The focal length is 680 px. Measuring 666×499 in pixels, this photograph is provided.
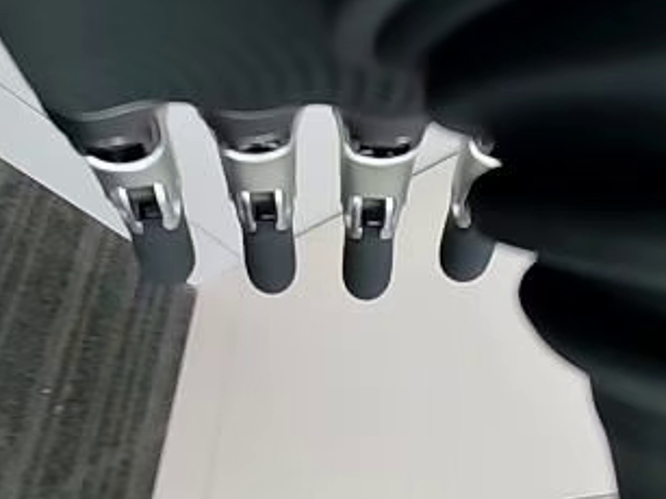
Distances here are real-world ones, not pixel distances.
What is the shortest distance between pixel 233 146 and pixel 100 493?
633mm

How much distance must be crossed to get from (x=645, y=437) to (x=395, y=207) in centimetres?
10.4

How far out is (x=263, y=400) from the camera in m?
0.695

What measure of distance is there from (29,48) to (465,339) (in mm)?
505

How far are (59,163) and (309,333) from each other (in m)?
0.335

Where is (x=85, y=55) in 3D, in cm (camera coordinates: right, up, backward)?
(-2.8, 2.1, -8.3)

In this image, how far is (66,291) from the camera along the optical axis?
2.447 feet

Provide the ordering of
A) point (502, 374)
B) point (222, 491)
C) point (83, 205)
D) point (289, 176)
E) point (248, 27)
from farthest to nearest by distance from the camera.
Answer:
point (83, 205) → point (222, 491) → point (502, 374) → point (289, 176) → point (248, 27)

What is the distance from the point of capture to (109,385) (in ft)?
2.419

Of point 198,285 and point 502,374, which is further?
point 198,285

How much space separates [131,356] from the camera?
77.2cm

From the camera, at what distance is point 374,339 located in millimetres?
633

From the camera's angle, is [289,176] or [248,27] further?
[289,176]

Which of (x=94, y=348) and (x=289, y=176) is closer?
(x=289, y=176)

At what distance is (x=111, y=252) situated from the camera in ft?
2.667

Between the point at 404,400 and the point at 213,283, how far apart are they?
15.95 inches

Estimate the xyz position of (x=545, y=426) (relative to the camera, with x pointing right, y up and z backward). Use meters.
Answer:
(0.151, -0.125, -0.460)

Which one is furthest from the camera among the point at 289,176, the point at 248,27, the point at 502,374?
the point at 502,374

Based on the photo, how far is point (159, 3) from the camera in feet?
0.245

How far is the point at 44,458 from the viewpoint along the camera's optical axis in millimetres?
651

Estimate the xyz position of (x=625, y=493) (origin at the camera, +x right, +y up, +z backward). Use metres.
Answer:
(0.032, -0.026, -0.069)

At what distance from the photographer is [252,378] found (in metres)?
0.728
